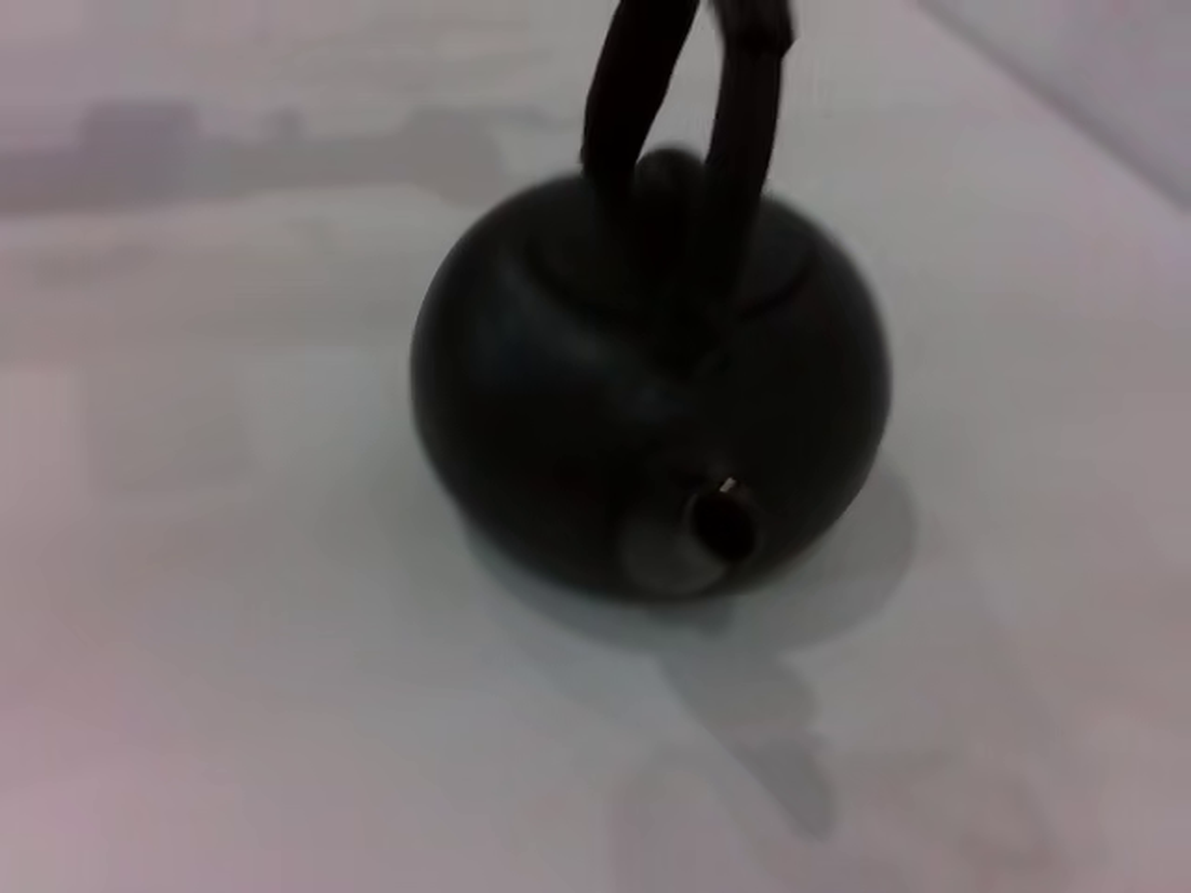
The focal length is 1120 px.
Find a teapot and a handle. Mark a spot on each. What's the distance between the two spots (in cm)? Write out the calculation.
Teapot: pixel (642, 399), depth ≈ 24.4 cm
Handle: pixel (747, 127), depth ≈ 22.0 cm
Difference across the image ≈ 5.5 cm
Depth difference = 24.4 - 22.0 = 2.4 cm
Straight-line distance = sqrt(difference across the image^2 + depth difference^2) = sqrt(5.5^2 + 2.4^2) = 6.0 cm
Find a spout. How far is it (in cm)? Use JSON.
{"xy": [717, 527], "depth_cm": 20.5}
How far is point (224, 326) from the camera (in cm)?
37.8
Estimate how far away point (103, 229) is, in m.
0.418
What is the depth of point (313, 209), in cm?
43.7
